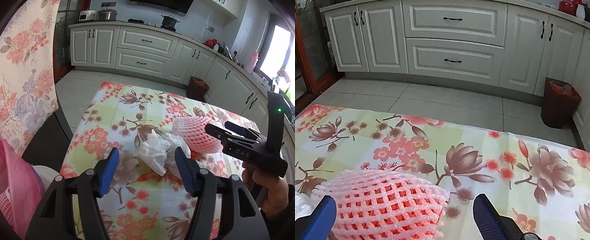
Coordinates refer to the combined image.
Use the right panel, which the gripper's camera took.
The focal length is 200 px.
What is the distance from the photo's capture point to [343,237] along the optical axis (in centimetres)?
11.9

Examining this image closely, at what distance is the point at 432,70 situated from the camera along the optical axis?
5.152ft

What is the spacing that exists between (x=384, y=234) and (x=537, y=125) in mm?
1444

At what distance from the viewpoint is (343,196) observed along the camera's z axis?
0.438ft

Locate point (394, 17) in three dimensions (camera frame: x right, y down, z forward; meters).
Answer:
(-0.332, -0.798, 1.355)

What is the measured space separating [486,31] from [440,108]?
2.148 feet

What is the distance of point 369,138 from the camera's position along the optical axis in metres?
0.27

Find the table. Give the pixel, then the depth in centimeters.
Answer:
[564, 178], 22.5 centimeters

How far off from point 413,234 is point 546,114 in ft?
4.72

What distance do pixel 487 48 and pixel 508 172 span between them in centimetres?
129.3

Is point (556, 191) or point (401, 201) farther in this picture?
point (556, 191)

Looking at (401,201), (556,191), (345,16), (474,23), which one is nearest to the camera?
(401,201)

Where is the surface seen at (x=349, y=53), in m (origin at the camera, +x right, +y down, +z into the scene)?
(-0.820, -0.638, 1.619)

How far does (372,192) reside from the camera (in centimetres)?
13.4

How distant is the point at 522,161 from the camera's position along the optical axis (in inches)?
9.70

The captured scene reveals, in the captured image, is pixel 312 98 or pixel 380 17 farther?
pixel 312 98

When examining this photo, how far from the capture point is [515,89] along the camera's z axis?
148.2 centimetres

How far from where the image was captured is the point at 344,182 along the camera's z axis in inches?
5.80

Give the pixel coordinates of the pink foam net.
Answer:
[390, 217]
